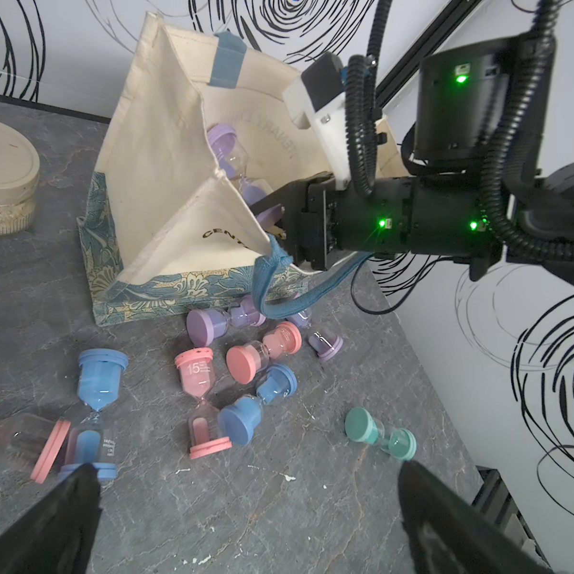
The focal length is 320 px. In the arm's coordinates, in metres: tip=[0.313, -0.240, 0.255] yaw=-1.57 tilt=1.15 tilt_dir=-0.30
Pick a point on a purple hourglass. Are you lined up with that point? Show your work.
Purple hourglass: pixel (227, 147)
Where the gripper would land if lowered vertically: (84, 503)
Error right in the picture ≈ 0.045 m
Error up in the picture ≈ 0.323 m
Picture right, in the arm's axes = (cos(yaw), sin(yaw)) = (cos(-1.57), sin(-1.57)) = (0.001, -1.000)
Picture up, in the arm's axes = (-sin(yaw), cos(yaw)) = (1.000, 0.001)
Move = error right × picture right + error up × picture up = 0.045 × (0.001, -1.000) + 0.323 × (1.000, 0.001) = (0.323, -0.045) m
Target = tip + move = (0.313, -0.240) + (0.323, -0.045) = (0.636, -0.285) m
Distance to move = √(0.323² + (-0.045)²) = 0.326 m
Lined up (within 0.02 m)? 0.326 ≥ 0.02, so no
